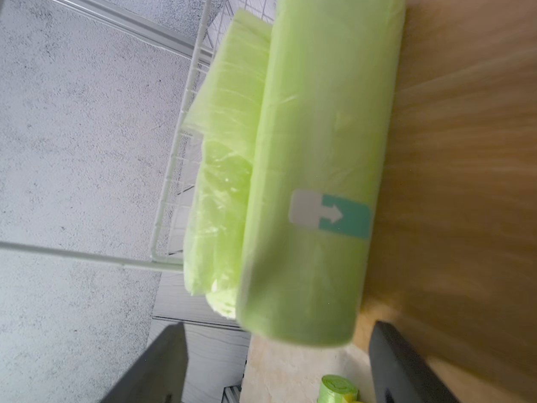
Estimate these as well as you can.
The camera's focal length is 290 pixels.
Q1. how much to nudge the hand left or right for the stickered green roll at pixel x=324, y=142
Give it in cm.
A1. 1.3 cm right

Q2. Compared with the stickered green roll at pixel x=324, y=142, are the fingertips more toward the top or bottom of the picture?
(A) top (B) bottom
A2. (B)

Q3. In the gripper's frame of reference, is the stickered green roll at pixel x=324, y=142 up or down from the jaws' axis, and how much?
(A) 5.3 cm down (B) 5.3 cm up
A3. (B)

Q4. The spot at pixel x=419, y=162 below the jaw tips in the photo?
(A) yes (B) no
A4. (B)

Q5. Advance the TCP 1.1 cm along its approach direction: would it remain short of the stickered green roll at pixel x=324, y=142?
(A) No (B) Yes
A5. (B)

